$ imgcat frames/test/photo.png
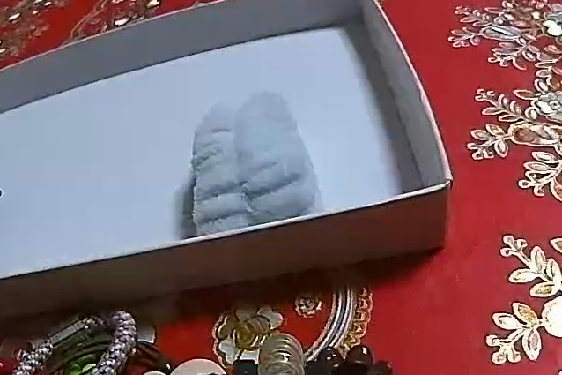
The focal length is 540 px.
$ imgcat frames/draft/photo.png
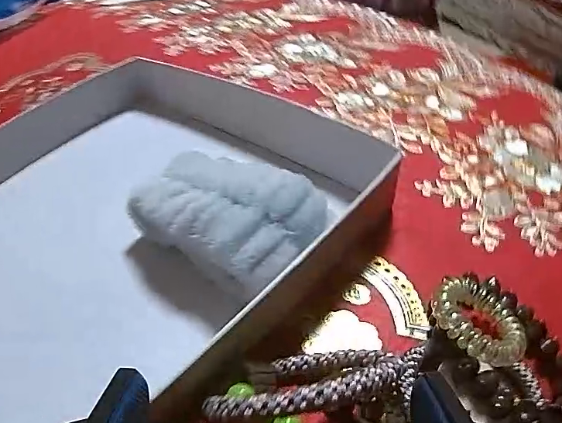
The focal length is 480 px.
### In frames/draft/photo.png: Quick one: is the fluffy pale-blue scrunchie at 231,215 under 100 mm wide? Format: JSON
{"result": true}

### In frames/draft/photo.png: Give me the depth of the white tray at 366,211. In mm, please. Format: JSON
{"result_mm": 199}

